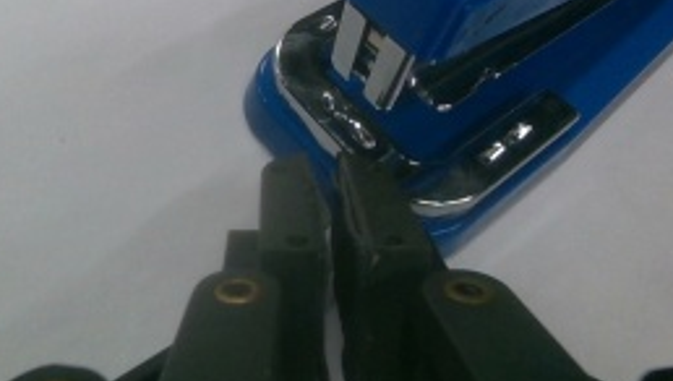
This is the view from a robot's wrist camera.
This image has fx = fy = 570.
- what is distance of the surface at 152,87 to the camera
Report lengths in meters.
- Around 0.126 meters
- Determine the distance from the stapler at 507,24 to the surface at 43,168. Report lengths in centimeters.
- Around 9.3 centimeters
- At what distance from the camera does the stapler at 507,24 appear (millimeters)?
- Around 95 millimeters
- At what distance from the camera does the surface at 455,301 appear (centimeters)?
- Around 6.8 centimeters
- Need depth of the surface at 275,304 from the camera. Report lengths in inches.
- Around 2.6 inches
